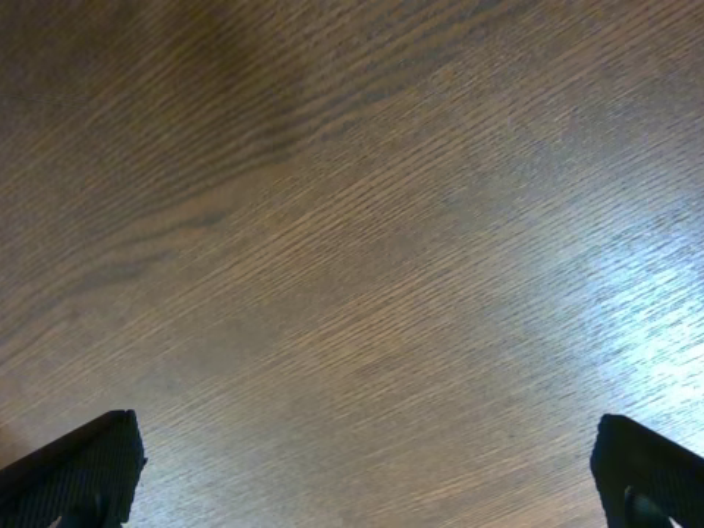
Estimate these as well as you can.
Estimate the camera's range to the point at x=148, y=204. Roughly is fine.
Answer:
About 23 cm.
Estimate the camera's range to the point at x=8, y=442. Roughly is fine.
Answer:
About 28 cm.
Estimate the camera's range to the point at x=676, y=254. Roughly is fine.
Answer:
About 20 cm.
Estimate the camera's range to the point at x=308, y=97. Roughly is fine.
Answer:
About 20 cm.
Estimate the camera's range to the point at x=106, y=128. Roughly is fine.
Answer:
About 22 cm.
Estimate the camera's range to the point at x=417, y=357. Roughly is fine.
Answer:
About 23 cm.
Along the viewing direction, how far away is the point at x=534, y=317? Roughly is fine.
Answer:
Maybe 22 cm.
Give an estimate of the distance between the point at x=534, y=317 and the point at x=106, y=128. Roughly is fine.
Answer:
Roughly 21 cm in a straight line.
